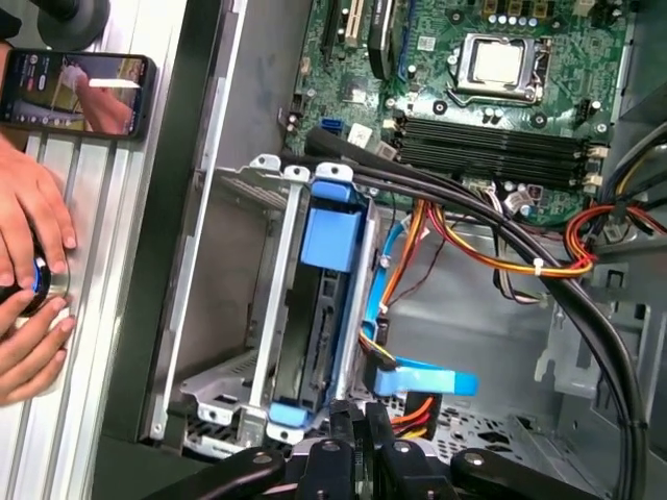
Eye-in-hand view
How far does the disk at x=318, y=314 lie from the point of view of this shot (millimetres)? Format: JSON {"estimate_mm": 195}
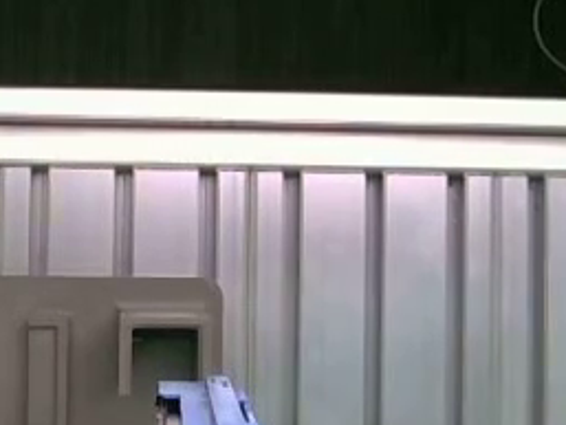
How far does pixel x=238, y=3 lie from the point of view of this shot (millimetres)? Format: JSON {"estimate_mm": 1220}
